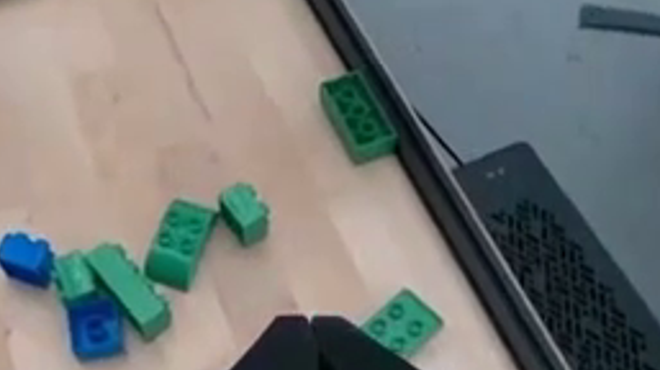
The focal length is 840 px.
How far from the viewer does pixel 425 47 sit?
1.798 m

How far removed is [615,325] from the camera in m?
0.864

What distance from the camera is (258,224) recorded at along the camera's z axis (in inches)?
22.17

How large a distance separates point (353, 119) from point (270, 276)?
0.435 feet

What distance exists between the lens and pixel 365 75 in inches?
25.33

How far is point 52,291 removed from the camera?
55.2cm

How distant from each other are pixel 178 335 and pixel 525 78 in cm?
135.7

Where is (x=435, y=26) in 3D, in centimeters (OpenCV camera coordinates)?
(21.8, -33.7, 182.9)

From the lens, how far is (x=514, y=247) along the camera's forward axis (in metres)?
0.903

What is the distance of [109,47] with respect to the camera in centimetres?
66.2

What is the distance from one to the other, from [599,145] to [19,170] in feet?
4.347

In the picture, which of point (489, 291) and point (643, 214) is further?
point (643, 214)

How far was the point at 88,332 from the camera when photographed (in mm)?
520

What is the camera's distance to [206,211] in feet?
1.874

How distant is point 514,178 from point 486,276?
0.403 meters

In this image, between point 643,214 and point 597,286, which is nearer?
point 597,286

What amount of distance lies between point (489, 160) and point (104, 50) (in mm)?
471

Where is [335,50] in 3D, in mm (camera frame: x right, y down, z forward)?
(2, -107, 671)

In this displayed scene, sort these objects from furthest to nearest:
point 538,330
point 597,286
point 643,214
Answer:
point 643,214, point 597,286, point 538,330

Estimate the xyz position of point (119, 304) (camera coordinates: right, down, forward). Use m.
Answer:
(-0.138, 0.078, 0.532)

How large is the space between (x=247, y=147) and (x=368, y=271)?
0.131 m

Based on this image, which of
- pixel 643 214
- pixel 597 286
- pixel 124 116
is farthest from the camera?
pixel 643 214

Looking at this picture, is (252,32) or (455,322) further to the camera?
(252,32)
